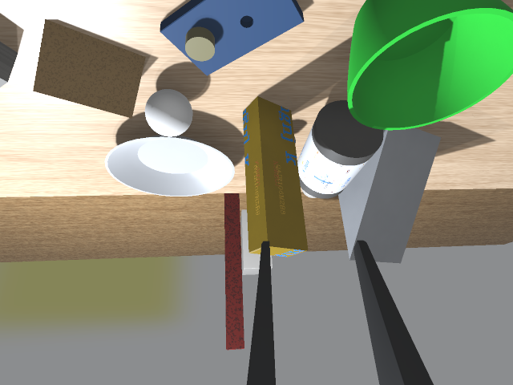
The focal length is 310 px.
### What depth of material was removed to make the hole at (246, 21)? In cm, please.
0.6

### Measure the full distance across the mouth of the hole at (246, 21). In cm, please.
0.9

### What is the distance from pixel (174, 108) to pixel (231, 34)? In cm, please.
8.0

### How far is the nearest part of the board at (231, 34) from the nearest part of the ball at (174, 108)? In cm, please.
3.1

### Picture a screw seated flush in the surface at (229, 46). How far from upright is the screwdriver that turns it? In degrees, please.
0

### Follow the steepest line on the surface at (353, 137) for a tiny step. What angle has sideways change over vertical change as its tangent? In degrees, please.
0

